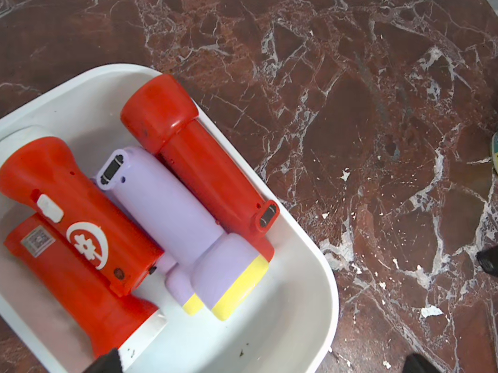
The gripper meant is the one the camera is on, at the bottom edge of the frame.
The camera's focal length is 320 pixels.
Gripper needs to go left or right to reach the marble at <323, 25>? Tell me briefly.
Answer:
Right, no doubt.
With 20 cm more along my pointing direction, would I still be short of the marble at <323, 25>? (yes/no)
Answer:
Yes
From the camera's perspective on the wrist, up or down to point at the marble at <323, 25>? Answer in a sentence.
Answer:
It's up.
